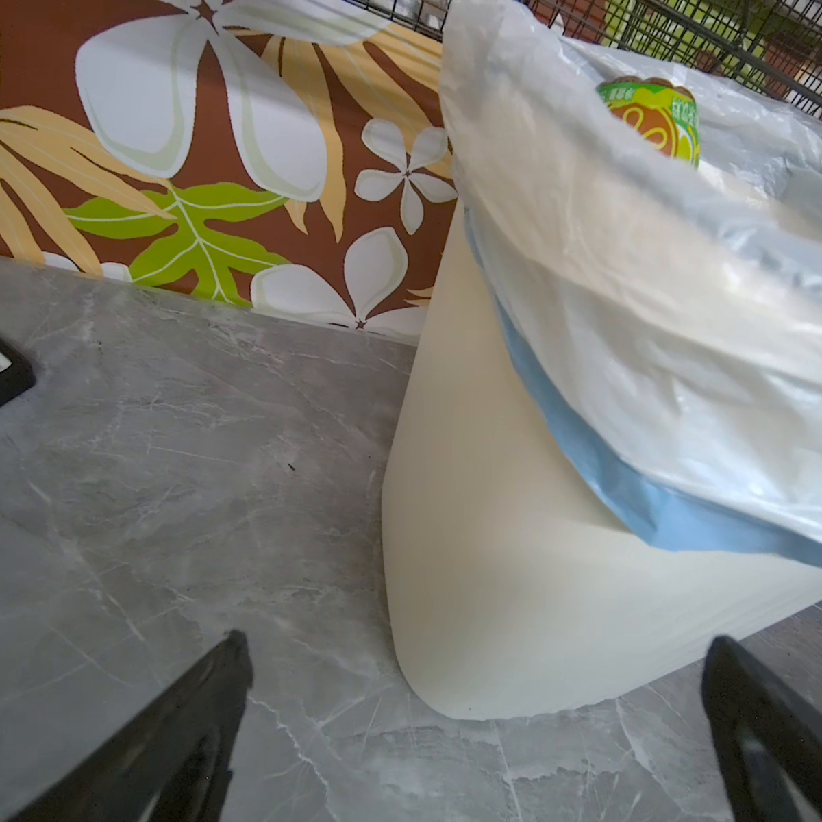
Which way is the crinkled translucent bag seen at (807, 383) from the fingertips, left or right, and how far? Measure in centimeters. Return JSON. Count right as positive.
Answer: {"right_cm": 5.5}
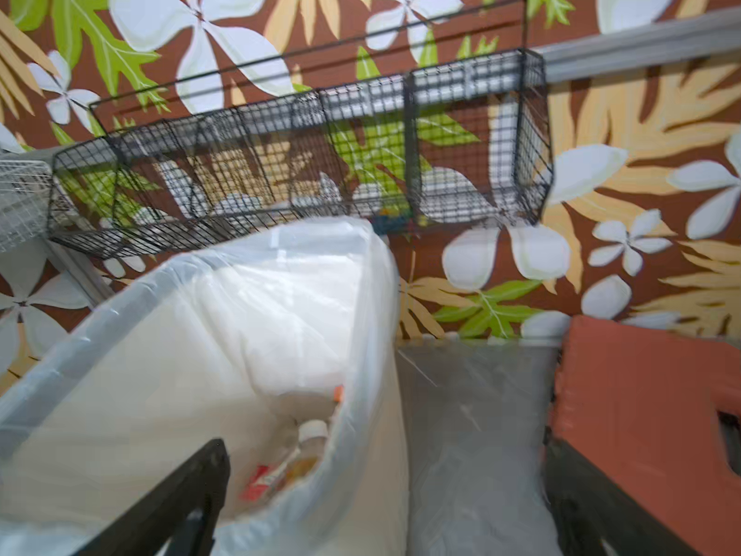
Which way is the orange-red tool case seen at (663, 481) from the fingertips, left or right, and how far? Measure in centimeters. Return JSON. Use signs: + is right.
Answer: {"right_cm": 27.4}
